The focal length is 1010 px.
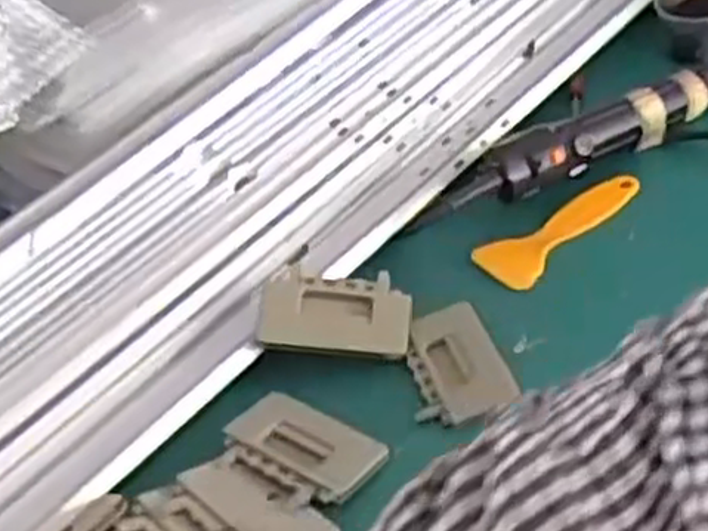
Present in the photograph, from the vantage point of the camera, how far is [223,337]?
2.025 feet

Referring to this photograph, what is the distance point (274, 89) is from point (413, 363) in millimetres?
229

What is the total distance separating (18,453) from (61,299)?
8.8 cm

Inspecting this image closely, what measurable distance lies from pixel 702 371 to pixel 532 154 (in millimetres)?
334

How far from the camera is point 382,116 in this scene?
2.319 feet

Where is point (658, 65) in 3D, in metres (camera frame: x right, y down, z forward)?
(0.234, -0.155, 0.752)

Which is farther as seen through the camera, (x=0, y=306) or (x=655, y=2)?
(x=655, y=2)

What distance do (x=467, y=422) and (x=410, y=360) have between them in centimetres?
6.1

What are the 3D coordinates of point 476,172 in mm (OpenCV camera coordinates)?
(81, -62, 664)

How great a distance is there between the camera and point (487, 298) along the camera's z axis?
636mm

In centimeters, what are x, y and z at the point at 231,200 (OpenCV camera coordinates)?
(-7.6, -4.2, 68.0)

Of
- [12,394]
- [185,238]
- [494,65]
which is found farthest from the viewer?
[494,65]

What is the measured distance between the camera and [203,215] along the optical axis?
26.57 inches

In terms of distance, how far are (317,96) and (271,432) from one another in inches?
9.88

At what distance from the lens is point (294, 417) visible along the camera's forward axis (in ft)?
1.913

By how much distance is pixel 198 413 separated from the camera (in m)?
0.602

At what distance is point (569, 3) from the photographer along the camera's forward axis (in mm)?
785

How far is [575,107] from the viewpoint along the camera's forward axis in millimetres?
736

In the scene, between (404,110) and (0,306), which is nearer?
(0,306)

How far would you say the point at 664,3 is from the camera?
2.523 feet

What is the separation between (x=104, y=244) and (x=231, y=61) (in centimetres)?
17.0

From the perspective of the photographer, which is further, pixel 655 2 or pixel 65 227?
pixel 655 2

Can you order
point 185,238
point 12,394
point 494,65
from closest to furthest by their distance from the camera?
1. point 12,394
2. point 185,238
3. point 494,65
